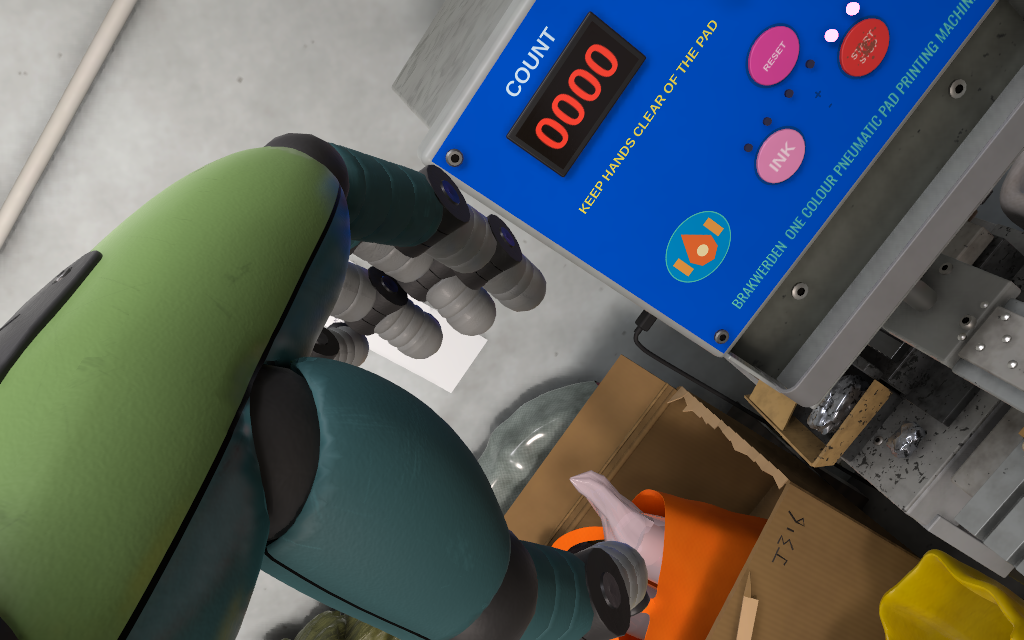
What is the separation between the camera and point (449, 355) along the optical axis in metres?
1.497

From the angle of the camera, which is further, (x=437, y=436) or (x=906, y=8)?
(x=906, y=8)

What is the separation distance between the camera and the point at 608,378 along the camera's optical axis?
137.2cm

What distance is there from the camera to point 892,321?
0.736m

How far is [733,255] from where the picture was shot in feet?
1.732

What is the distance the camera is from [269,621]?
1.622 meters

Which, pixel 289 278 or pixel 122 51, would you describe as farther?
pixel 122 51

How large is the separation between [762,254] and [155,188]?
1059mm

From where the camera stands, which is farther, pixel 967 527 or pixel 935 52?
pixel 967 527

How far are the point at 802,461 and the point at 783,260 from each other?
1026mm

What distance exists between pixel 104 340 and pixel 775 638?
45.27 inches

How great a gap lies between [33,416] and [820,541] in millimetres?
1145

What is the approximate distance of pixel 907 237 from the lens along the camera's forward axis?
1.864 feet

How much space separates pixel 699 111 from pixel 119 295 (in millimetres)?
441

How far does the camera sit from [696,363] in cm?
163.3

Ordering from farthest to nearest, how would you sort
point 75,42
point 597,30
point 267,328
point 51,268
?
point 51,268 > point 75,42 > point 597,30 > point 267,328

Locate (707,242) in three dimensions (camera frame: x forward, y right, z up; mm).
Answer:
(520, 127, 50)

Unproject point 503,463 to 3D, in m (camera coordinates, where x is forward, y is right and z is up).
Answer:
(1.448, -0.015, -0.259)

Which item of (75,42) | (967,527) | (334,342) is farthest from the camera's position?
(75,42)

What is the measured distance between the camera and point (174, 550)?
0.253 ft

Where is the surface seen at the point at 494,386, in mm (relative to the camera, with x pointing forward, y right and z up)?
(1546, -34, -128)

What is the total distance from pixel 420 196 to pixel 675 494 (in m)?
1.341

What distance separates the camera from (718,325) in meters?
0.545
